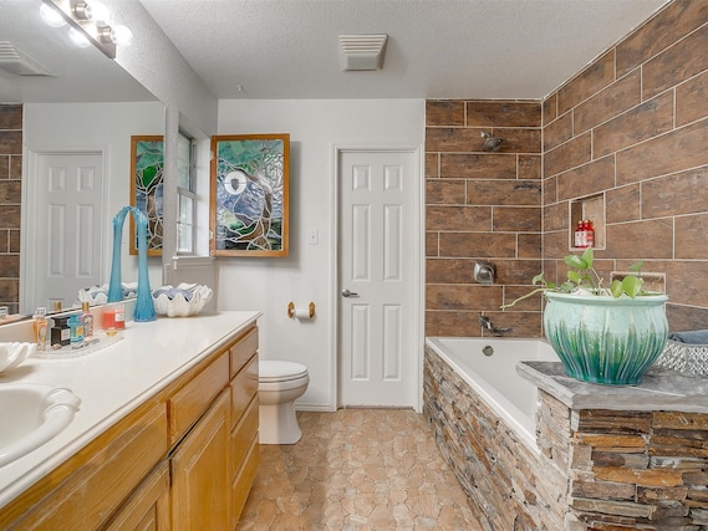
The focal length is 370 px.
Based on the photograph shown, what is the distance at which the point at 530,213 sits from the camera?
2787 millimetres

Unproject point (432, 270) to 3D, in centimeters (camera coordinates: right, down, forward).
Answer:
(59, 4, 278)

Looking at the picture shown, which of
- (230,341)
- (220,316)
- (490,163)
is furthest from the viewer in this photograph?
(490,163)

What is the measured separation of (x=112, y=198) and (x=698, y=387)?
77.0 inches

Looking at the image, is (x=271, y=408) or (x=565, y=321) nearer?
(x=565, y=321)

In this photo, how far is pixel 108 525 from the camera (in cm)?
67

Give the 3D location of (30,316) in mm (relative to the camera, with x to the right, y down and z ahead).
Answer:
(-1030, 162, 1160)

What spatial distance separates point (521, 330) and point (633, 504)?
6.40 feet

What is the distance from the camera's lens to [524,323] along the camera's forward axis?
9.16 feet

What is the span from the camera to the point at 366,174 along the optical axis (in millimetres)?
2869

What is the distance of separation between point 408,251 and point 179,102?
182cm

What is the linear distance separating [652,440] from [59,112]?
1.96 m

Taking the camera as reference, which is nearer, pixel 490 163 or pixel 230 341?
pixel 230 341

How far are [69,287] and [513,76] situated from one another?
271 cm

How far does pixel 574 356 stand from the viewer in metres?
0.95

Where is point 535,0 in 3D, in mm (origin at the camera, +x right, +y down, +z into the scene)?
(849, -1239, 1741)

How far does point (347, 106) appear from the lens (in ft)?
9.14

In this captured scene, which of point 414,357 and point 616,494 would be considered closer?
point 616,494

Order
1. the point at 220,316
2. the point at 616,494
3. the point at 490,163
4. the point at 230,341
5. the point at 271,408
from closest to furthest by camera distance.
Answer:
the point at 616,494, the point at 230,341, the point at 220,316, the point at 271,408, the point at 490,163

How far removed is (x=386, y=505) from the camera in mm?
1729

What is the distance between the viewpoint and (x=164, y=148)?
1921mm

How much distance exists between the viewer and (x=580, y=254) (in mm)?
2365

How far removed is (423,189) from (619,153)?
119 centimetres
